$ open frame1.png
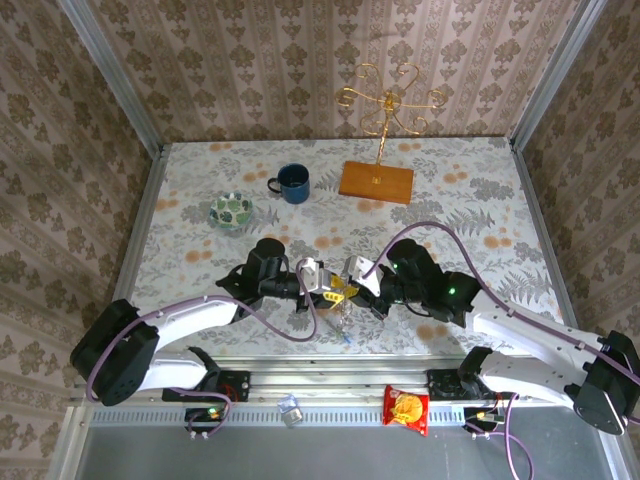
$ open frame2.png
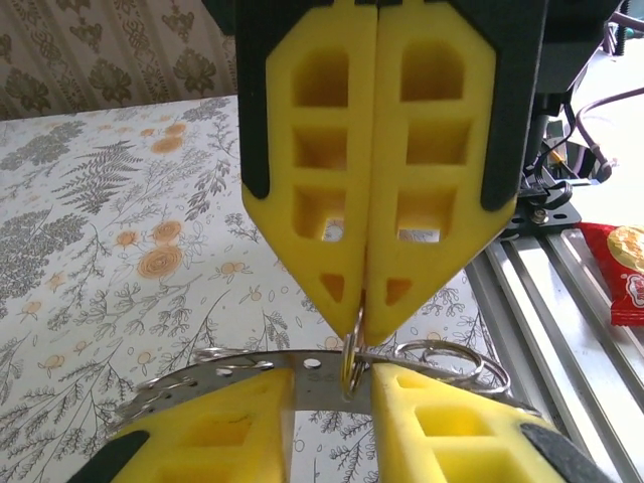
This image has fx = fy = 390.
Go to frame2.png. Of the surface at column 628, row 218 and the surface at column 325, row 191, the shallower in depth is the surface at column 325, row 191.
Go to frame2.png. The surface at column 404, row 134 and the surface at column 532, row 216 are thirty centimetres apart.
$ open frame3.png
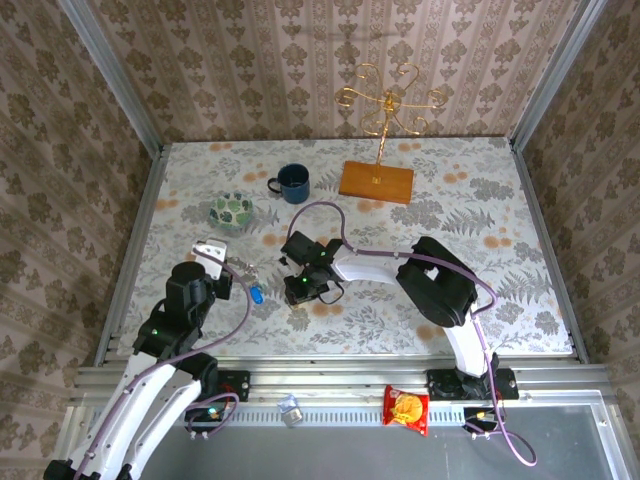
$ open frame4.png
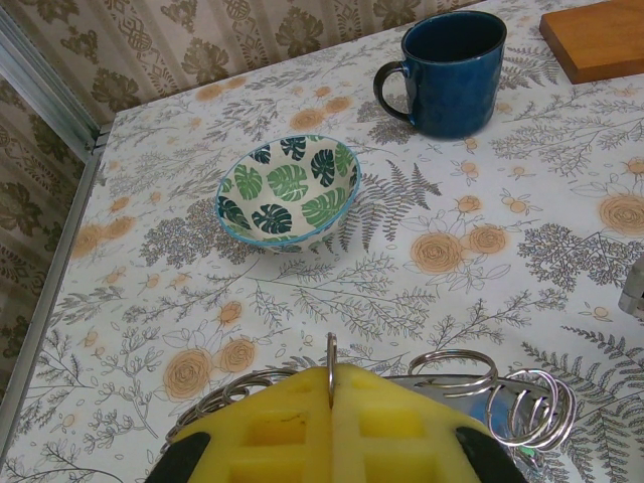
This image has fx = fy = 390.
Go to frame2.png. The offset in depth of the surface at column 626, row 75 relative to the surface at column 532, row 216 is eighteen centimetres.
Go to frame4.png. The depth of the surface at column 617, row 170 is thirty-two centimetres.
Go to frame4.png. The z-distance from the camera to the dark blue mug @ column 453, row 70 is thirty-two centimetres.
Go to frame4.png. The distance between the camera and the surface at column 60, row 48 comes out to fifty-two centimetres.
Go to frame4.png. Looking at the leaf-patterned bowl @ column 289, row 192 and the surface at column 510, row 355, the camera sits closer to the surface at column 510, row 355.
